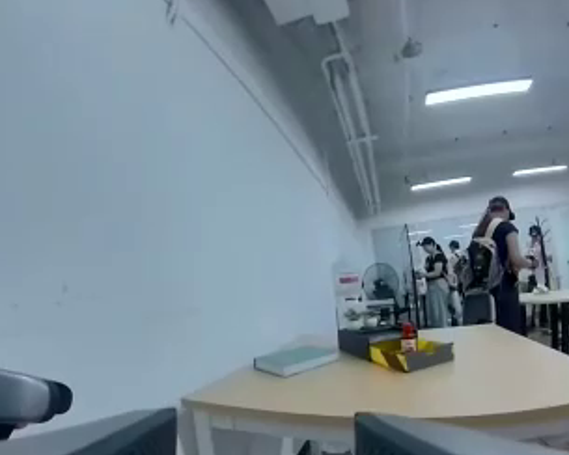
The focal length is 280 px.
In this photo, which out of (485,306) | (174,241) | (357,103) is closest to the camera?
(174,241)

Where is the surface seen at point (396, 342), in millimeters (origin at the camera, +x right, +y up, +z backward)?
(408, -397, -919)

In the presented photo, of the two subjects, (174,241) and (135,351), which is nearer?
(135,351)

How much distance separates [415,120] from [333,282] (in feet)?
11.602

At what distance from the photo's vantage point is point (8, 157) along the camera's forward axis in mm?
388

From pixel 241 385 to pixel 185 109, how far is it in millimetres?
983

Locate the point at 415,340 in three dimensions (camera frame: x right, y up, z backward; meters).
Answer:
(0.448, -0.366, -0.857)

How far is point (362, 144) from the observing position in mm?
4044

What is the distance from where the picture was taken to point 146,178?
0.742 metres

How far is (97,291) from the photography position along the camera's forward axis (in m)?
0.517

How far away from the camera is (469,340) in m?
0.987

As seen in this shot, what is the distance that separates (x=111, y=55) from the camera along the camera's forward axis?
2.244 ft

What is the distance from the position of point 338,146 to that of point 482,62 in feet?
8.330

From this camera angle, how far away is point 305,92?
352.7cm

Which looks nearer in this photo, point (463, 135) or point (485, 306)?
point (485, 306)

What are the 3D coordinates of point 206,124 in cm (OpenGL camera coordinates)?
(-31.5, 43.4, -112.4)

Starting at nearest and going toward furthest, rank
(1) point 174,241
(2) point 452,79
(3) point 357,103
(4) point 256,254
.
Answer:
(1) point 174,241, (4) point 256,254, (3) point 357,103, (2) point 452,79

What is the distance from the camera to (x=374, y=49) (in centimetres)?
315.8

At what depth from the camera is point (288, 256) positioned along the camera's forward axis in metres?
1.748

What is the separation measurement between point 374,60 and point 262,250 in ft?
10.559

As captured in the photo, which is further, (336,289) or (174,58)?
(336,289)

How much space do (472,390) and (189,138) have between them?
3.716 ft

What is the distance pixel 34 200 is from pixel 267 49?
2570 millimetres
